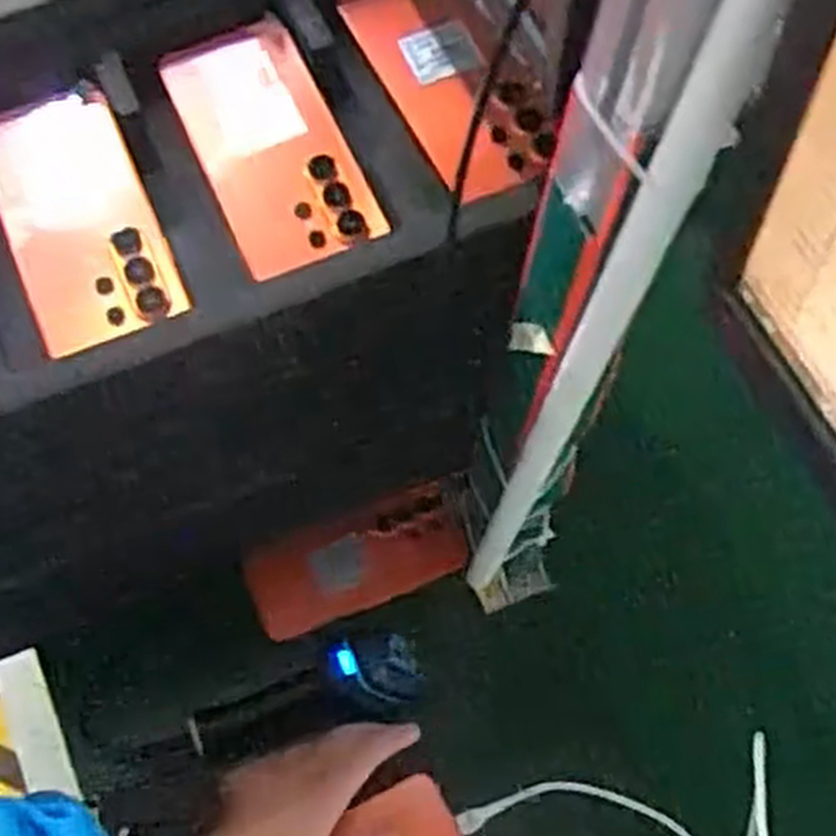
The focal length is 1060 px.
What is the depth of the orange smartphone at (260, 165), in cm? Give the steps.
Edge pixels: (225, 37), (326, 259)
Physical span parallel to the image plane ≈ 13.7 cm
Span in pixels = √((326 − 225)² + (259 − 37)²) = 244 px
Depth = focal length × physical span / span in pixels = 1060 × 13.7 / 244 = 59.5 cm
